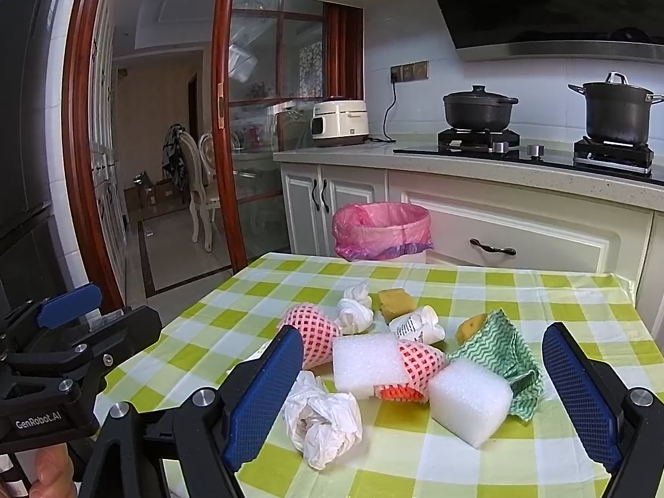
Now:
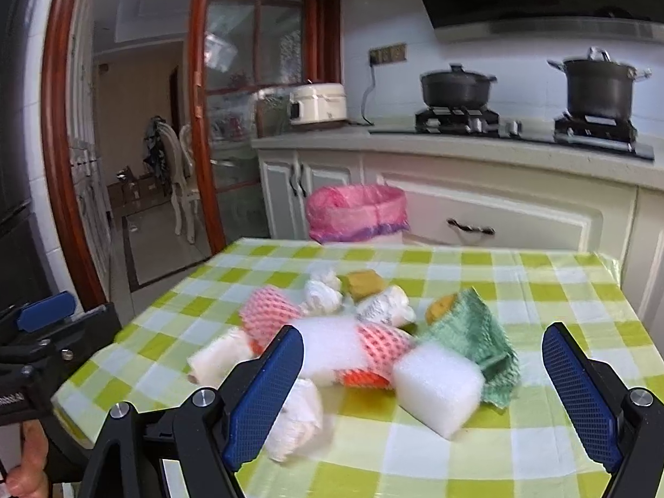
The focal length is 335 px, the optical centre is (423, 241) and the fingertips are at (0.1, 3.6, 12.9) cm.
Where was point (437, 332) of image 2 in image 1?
[466, 350]
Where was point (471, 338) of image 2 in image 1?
[499, 356]
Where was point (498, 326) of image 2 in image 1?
[524, 345]
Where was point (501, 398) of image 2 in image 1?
[526, 411]
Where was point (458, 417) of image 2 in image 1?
[489, 428]
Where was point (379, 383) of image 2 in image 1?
[414, 397]
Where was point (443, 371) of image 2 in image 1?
[476, 386]
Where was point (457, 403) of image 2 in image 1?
[491, 415]
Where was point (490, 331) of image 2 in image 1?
[517, 350]
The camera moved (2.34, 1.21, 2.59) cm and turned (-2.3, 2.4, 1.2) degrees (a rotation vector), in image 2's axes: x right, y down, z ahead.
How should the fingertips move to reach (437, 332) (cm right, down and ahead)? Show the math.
Same point in image 1: (466, 350)
Lens distortion: too large to triangulate
Depth ≈ 35.4 cm
Right of the camera ≈ 1.5 cm
Down from the camera ≈ 9.9 cm
Offset = (right, down, depth) - fingertips = (1.5, 9.9, 35.4) - (0.1, 3.6, 12.9) = (1.4, 6.3, 22.5) cm
Is that point where the fingertips would close? no
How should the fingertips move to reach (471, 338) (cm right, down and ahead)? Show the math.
Same point in image 1: (499, 356)
Lens distortion: too large to triangulate
Depth ≈ 34.7 cm
Right of the camera ≈ 5.1 cm
Down from the camera ≈ 10.5 cm
Offset = (right, down, depth) - fingertips = (5.1, 10.5, 34.7) - (0.1, 3.6, 12.9) = (5.0, 6.9, 21.8) cm
Is that point where the fingertips would close? no
